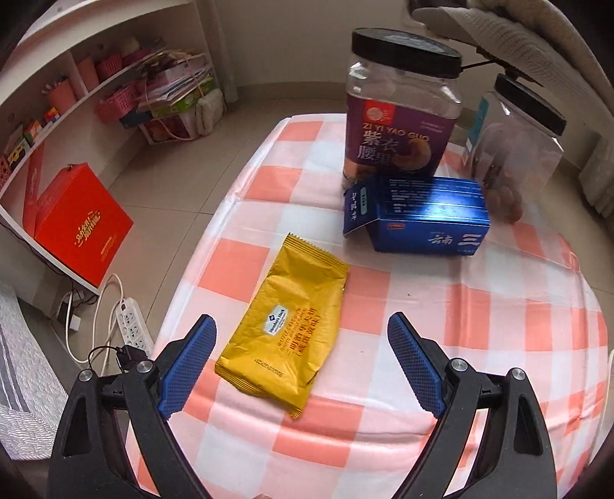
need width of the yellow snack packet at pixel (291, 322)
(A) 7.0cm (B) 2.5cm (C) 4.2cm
(A)

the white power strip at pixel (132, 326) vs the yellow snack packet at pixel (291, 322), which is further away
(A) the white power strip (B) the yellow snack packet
(A)

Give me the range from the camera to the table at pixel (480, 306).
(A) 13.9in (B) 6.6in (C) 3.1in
(B)

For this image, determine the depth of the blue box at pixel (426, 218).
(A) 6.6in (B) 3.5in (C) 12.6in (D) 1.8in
(A)

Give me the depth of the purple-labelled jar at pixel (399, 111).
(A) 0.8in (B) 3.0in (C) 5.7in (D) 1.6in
(C)

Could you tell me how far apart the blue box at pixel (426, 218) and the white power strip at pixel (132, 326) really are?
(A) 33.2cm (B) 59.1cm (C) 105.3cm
(B)

